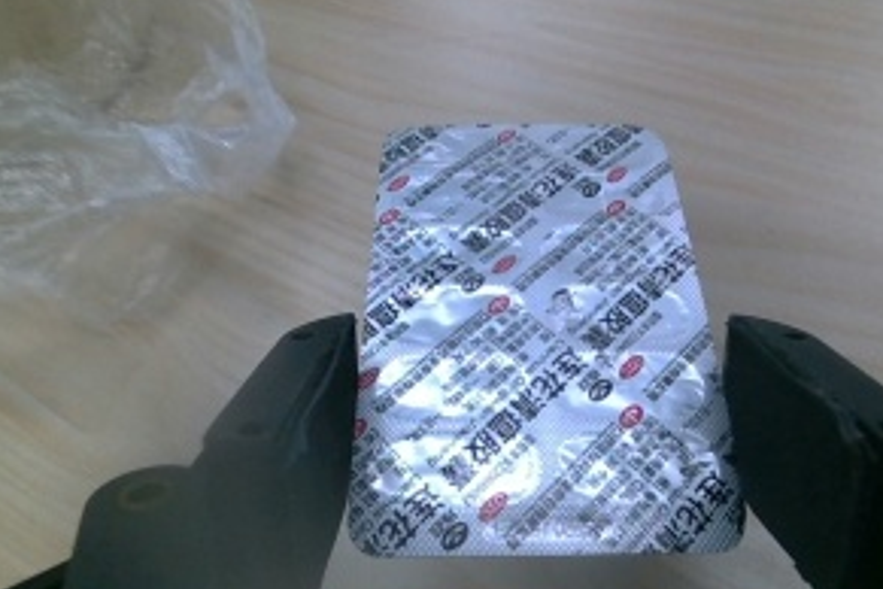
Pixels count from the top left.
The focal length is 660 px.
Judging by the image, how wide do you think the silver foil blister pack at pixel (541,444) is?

Roughly 4.9 centimetres

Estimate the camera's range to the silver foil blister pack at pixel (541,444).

Roughly 8.5 centimetres

